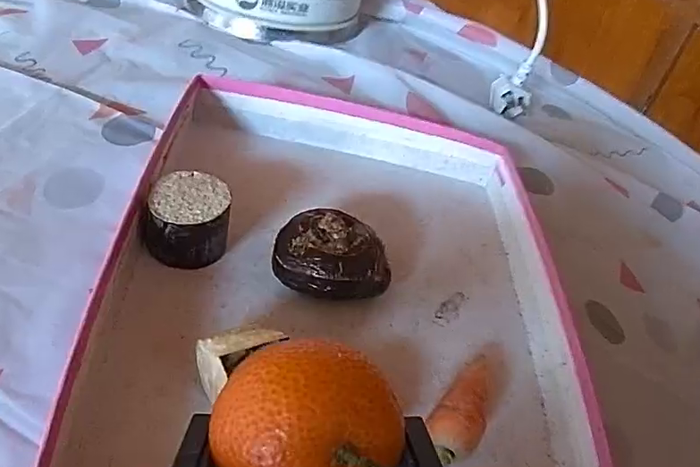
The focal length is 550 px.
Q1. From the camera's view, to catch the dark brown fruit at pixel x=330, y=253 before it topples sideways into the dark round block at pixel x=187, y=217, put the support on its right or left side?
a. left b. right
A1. a

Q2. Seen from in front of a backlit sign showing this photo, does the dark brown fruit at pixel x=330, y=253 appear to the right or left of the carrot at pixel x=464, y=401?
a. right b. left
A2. b

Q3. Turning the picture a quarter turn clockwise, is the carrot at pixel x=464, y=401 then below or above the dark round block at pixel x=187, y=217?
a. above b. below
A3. b

